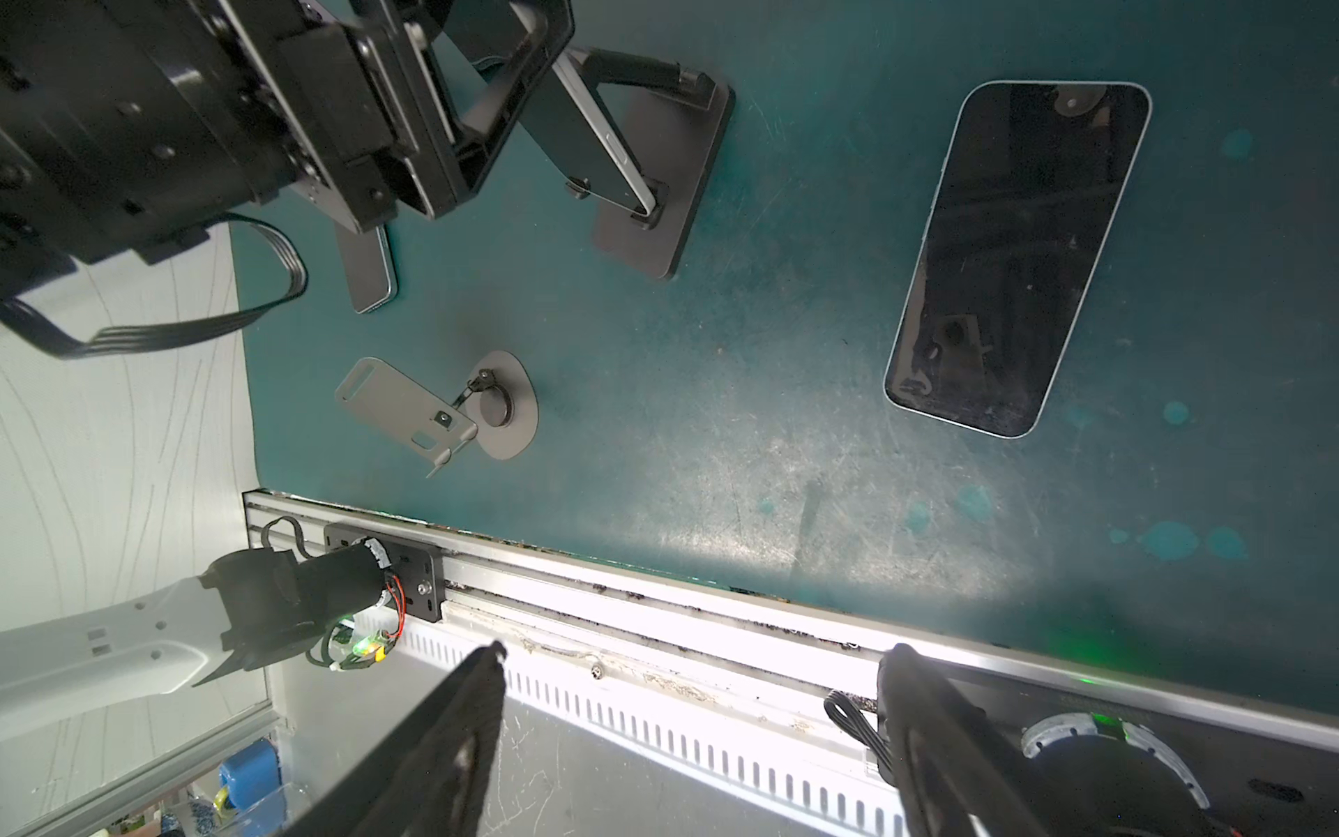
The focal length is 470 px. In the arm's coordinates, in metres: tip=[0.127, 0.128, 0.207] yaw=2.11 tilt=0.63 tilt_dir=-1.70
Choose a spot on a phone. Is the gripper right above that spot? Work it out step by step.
Phone: pixel (1043, 146)
Where the gripper would land: (863, 467)
Error right in the picture ≈ 0.073 m
Error up in the picture ≈ 0.146 m
Picture right, in the arm's axes = (cos(yaw), sin(yaw)) = (cos(2.11), sin(2.11)) = (-0.513, 0.858)
Picture up, in the arm's axes = (-sin(yaw), cos(yaw)) = (-0.858, -0.513)
Move = error right · picture right + error up · picture up = 0.073 · (-0.513, 0.858) + 0.146 · (-0.858, -0.513) = (-0.163, -0.012) m
Target = tip + move = (0.127, 0.128) + (-0.163, -0.012) = (-0.036, 0.116) m
Length of the move = √((-0.163)² + (-0.012)²) = 0.163 m
Lined up (within 0.02 m)? 0.163 ≥ 0.02, so no
